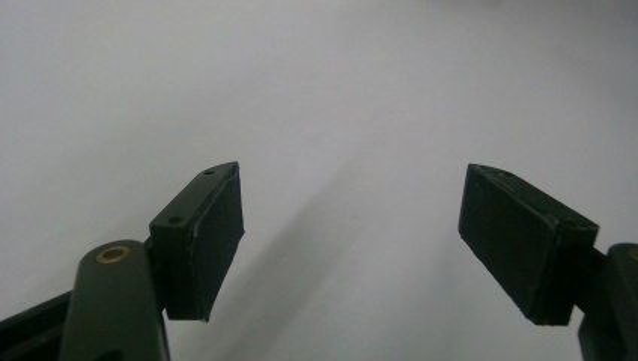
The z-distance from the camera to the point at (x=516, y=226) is 0.075 metres.
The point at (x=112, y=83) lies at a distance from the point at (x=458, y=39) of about 0.216 metres.
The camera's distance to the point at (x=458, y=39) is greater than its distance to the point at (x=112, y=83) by 0.051 metres.
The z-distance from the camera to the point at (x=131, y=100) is 0.168 metres.
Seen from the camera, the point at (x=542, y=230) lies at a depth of 0.067 metres.
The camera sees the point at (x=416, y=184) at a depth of 0.170 metres.
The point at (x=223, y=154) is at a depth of 0.163 metres.
